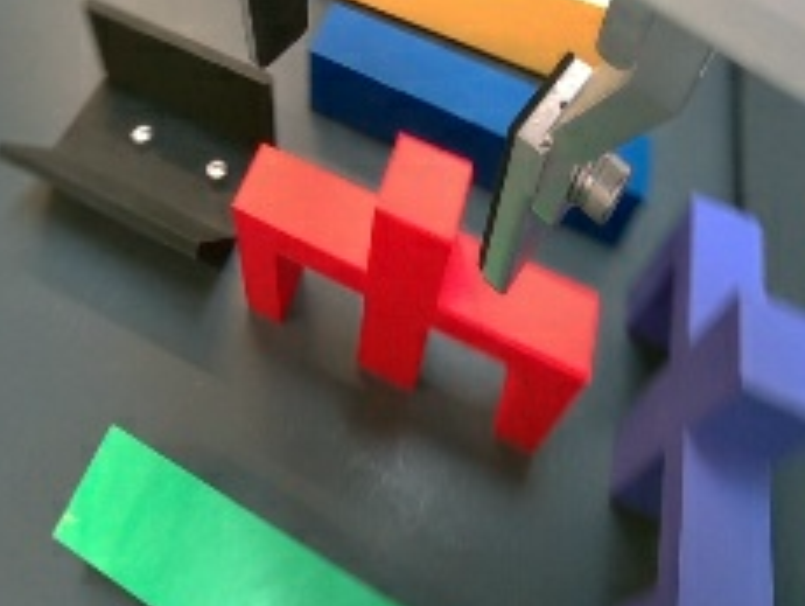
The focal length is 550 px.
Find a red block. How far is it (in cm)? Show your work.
Location: (404, 246)
Edges: (246, 176), (590, 357)
Apparent size = sqrt((590 - 246)^2 + (357 - 176)^2) = 389 px
Physical size ≈ 15.5 cm
Distance = focal length * physical size / apparent size = 550 * 15.5 / 389 = 21.9 cm
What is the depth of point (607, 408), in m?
0.279
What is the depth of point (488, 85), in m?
0.320
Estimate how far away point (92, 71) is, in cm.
35.9
